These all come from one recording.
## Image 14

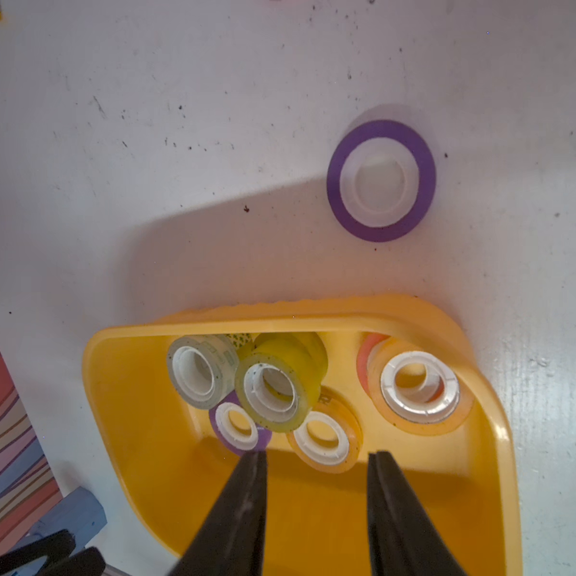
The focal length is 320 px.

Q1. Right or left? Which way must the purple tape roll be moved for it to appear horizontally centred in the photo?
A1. left

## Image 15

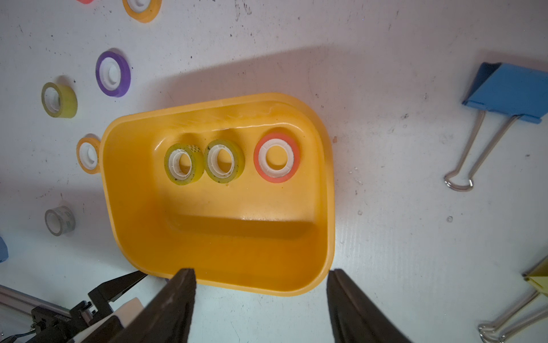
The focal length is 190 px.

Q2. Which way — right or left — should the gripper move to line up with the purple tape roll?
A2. left

